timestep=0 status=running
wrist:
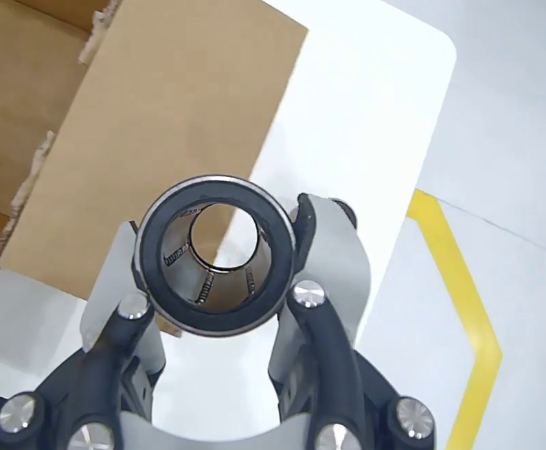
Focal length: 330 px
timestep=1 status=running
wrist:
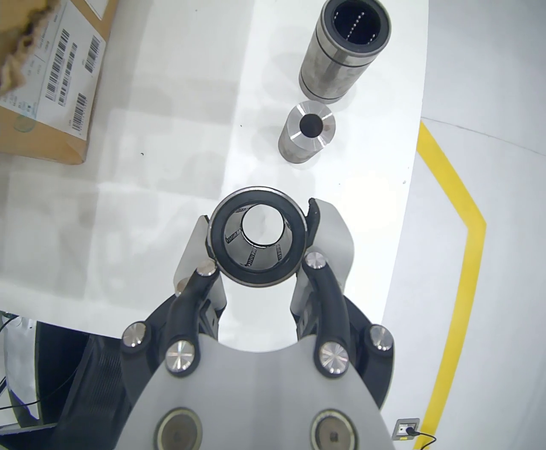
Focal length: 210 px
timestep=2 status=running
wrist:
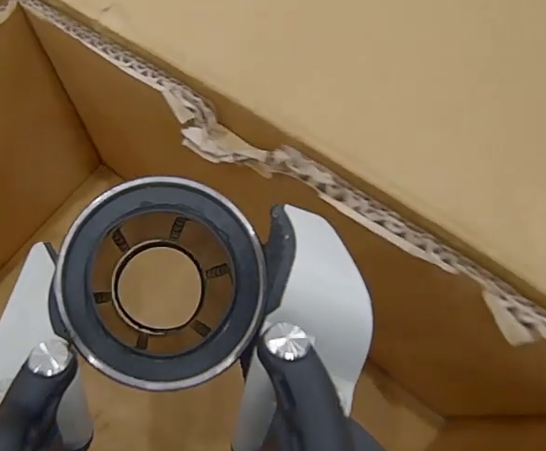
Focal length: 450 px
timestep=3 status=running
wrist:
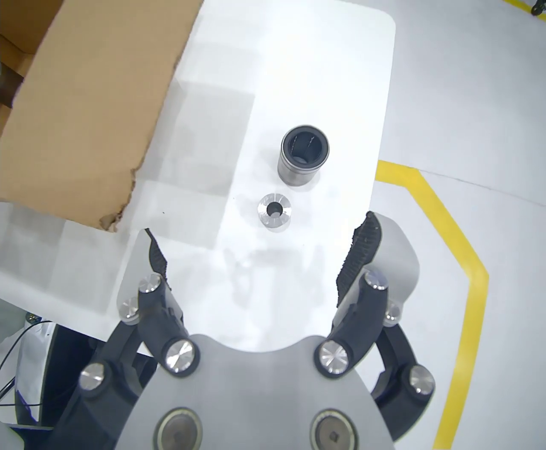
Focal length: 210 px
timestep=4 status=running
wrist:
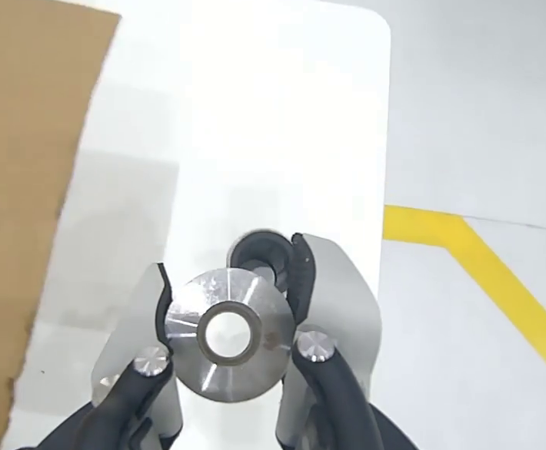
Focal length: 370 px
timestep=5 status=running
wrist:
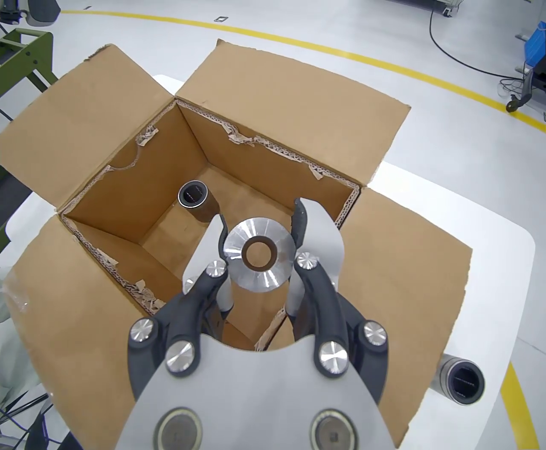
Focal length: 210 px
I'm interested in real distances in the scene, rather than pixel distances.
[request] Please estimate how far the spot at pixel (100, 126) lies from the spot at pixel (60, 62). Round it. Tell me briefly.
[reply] Around 269cm, point to point.
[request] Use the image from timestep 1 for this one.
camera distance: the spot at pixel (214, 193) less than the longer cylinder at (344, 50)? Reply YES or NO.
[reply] NO
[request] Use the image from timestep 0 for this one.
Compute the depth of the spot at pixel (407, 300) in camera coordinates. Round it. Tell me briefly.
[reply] 104cm or so.
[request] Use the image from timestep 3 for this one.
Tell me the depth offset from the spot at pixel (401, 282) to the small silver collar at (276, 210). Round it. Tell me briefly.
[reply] By about 16cm.
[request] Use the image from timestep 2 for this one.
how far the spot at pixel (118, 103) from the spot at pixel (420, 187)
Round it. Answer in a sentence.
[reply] It comes to 15cm.
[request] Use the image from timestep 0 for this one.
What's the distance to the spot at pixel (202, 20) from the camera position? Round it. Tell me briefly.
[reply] Close to 20cm.
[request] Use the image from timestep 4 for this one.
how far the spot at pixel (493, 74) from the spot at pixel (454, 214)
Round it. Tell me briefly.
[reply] About 51cm.
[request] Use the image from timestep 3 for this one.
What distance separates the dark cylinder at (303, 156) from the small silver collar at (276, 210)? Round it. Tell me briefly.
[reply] Roughly 9cm.
